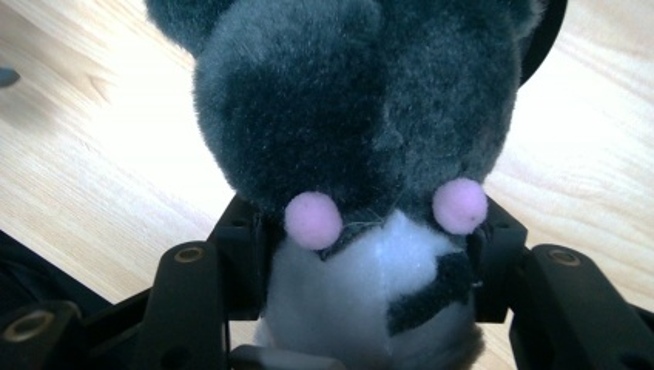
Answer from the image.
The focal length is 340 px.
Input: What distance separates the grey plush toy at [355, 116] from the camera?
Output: 64 mm
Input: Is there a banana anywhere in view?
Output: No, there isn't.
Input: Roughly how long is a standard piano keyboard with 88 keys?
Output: About 1.2 metres (4 feet).
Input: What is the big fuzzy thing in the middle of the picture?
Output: It's a dark grey and whitish plush toy.
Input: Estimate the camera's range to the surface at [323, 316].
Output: 73 mm
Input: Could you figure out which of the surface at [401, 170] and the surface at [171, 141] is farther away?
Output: the surface at [171, 141]
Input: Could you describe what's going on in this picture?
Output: A dark grey plush toy with a paler, whitish part and two pink pom-poms is between the black jaws of a gripper. Beneath it is a light surface with a wood-grain pattern.
